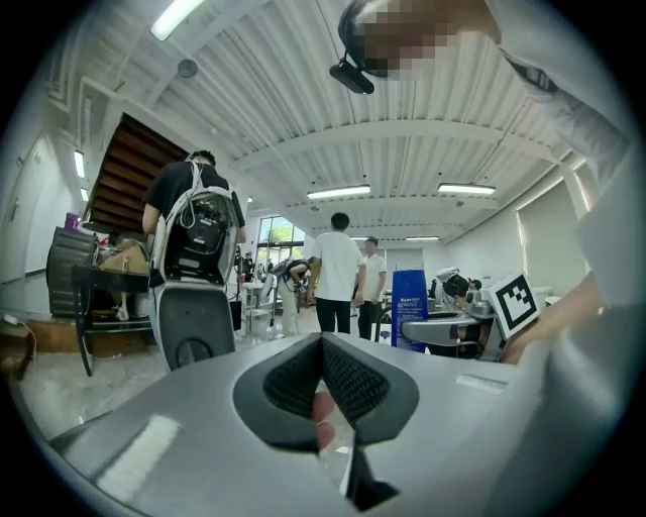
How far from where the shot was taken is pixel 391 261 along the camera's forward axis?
458.0 cm

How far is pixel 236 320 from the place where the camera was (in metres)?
1.772

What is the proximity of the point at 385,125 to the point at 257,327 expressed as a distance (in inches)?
141.53

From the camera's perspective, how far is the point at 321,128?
5.234 feet

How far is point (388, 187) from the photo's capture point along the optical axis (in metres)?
2.669

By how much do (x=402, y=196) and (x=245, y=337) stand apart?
3.871 meters

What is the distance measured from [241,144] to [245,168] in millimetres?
398

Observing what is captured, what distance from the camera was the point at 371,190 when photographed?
2.850 meters

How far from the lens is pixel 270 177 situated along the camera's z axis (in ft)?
8.554

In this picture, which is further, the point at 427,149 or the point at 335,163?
the point at 335,163

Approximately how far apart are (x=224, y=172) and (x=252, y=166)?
459 mm

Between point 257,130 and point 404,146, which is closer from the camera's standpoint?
point 257,130

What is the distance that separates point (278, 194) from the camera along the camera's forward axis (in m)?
3.205

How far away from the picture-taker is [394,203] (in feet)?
10.227

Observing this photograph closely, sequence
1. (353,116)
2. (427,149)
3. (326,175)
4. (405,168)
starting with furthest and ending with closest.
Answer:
(326,175)
(405,168)
(427,149)
(353,116)

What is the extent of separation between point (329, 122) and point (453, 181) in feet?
7.760

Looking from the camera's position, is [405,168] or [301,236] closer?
[405,168]

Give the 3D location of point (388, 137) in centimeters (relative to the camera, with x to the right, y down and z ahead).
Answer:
(83.6, -155.5, 159.8)

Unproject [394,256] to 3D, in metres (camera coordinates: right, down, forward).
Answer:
(2.236, -0.004, 4.592)

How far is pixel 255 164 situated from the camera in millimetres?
2067

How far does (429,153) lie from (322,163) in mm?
1636

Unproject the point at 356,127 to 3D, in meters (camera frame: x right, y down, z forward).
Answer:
(0.407, -1.600, 1.526)

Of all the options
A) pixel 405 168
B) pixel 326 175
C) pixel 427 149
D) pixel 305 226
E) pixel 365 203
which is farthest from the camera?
pixel 305 226
